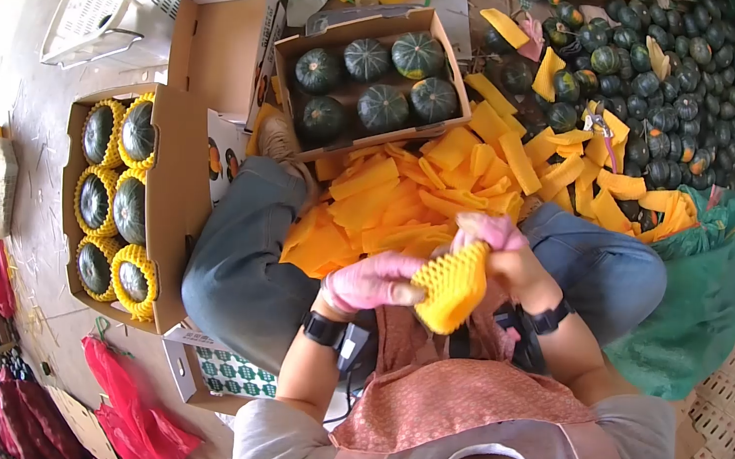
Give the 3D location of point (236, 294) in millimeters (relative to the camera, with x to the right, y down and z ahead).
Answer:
(-161, 82, 346)

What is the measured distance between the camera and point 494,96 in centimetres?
61.7

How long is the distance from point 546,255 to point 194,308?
61.5 centimetres

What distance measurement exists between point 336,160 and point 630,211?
79.6 cm

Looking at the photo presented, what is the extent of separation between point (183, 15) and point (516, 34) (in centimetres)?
84.9

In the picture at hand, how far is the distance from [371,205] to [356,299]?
28.1 centimetres

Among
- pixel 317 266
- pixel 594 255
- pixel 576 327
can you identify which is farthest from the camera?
pixel 317 266

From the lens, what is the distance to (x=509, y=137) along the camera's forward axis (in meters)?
0.58

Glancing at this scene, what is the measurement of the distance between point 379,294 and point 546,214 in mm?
477

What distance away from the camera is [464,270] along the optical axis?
0.29 m

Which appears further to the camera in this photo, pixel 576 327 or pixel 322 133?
pixel 322 133

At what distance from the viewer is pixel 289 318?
374 mm

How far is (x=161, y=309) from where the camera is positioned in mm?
338

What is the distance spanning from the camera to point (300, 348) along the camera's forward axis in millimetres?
358

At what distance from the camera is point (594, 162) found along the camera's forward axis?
61.2 cm

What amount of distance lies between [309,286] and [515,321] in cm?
28.8

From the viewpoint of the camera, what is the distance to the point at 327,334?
1.168 feet

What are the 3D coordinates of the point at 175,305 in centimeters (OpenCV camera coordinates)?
(-27.2, 11.2, 36.1)

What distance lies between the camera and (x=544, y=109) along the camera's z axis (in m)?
0.63

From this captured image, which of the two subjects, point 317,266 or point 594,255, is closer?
point 594,255

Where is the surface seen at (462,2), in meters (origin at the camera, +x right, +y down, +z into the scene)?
(0.258, -0.608, 0.623)

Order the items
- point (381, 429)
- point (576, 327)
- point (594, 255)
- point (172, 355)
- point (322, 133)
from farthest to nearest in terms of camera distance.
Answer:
point (172, 355)
point (322, 133)
point (594, 255)
point (576, 327)
point (381, 429)
